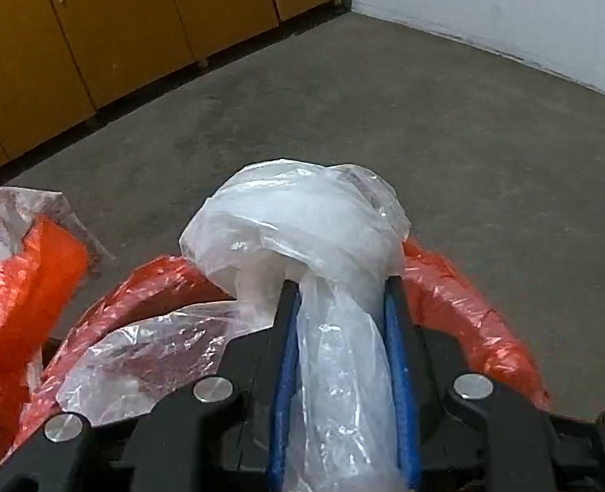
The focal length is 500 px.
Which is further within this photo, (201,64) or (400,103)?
(201,64)

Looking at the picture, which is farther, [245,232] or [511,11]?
[511,11]

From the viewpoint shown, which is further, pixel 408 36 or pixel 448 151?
pixel 408 36

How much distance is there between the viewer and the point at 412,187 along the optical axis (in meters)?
1.092

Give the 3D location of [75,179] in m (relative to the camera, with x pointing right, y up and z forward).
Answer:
(-0.737, 0.192, 1.470)

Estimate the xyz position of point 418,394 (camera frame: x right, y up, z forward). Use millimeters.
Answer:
(19, -26, 81)

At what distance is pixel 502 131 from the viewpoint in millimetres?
1148

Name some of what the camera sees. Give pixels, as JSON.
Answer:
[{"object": "clear plastic bag", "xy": [337, 355]}]

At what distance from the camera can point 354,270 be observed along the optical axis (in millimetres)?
106

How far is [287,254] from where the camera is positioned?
0.353 feet

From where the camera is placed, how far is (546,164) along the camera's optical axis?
1.022 metres

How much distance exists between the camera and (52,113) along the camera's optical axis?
5.067ft

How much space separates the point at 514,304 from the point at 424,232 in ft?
0.834

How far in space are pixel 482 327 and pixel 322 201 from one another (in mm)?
164

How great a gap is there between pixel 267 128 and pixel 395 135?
1.276ft

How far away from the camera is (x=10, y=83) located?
1.402m

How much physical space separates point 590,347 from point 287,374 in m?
0.782

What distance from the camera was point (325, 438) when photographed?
3.47 inches
